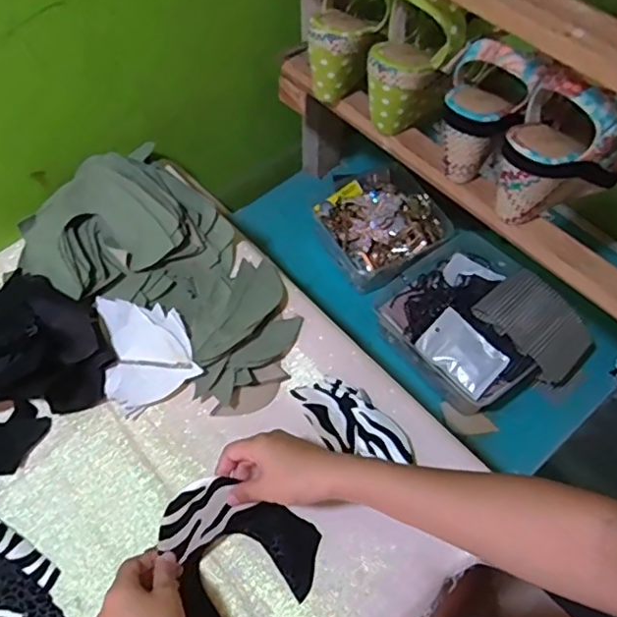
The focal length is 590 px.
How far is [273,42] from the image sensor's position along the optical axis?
2.727 feet

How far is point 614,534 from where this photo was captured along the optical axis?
35.2 centimetres

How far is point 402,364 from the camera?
78.1cm

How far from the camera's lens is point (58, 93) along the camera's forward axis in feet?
2.09

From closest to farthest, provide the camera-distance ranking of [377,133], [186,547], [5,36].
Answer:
[186,547], [5,36], [377,133]

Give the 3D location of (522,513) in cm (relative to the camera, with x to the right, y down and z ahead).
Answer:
(14.5, 13.9, 39.7)

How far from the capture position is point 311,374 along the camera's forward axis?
0.63 metres

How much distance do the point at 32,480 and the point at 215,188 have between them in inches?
20.95

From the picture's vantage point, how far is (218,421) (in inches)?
23.77

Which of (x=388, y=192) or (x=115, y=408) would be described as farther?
(x=388, y=192)

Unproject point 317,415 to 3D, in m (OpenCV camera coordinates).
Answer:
(0.010, 0.110, 0.603)

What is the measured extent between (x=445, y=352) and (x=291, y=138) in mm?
438

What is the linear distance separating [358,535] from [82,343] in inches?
13.39

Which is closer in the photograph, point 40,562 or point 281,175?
point 40,562

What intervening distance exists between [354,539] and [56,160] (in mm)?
539

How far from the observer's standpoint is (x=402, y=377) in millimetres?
778

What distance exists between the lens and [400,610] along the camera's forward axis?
52.0 centimetres

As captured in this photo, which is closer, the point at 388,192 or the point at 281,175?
the point at 388,192

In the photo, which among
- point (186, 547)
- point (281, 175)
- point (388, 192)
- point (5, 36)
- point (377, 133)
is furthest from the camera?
point (281, 175)

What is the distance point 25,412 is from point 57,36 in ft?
1.27

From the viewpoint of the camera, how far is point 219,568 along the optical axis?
53.4 cm

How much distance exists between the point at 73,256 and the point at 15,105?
165mm

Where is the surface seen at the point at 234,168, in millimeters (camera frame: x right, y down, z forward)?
(-118, -221, 935)
